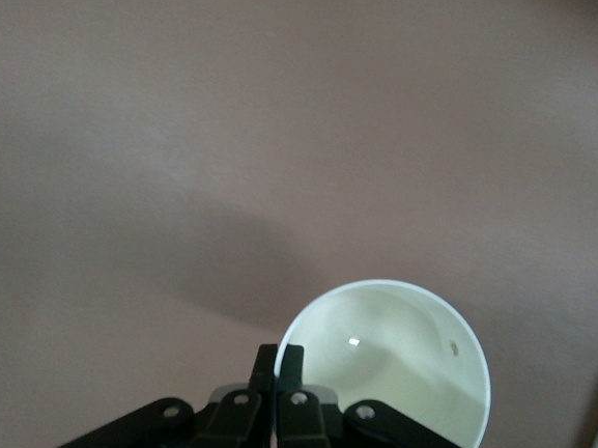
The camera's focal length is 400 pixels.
Judging from the image, how far is the small off-white tapered cup at [390, 356] from point [428, 55]? Reply in plain English. 0.209 m or so.
Estimate, in the real 3D scene, the distance from the brown table at [230, 133] to point [147, 109]. Reply in plain English. I get 0.065 m.
Estimate how far from the lens point [126, 17] is. Reply in plain English. That's 0.301 m.
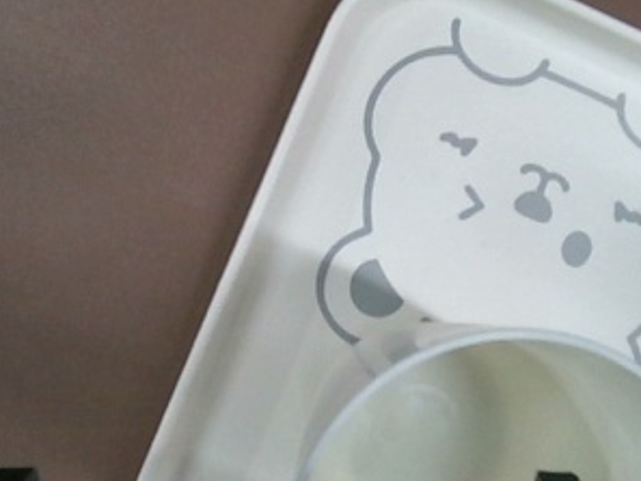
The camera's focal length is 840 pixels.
Judging from the image, how far is point [568, 136] from point [329, 188]? Reply in plain English. 0.066 m or so.
Estimate, in the real 3D scene, the distance from point [18, 361] to point [439, 417]. Reply in plain English. I get 0.108 m.
Estimate how far from the lens point [18, 361] is. Reply in plain English. That's 0.214 m.
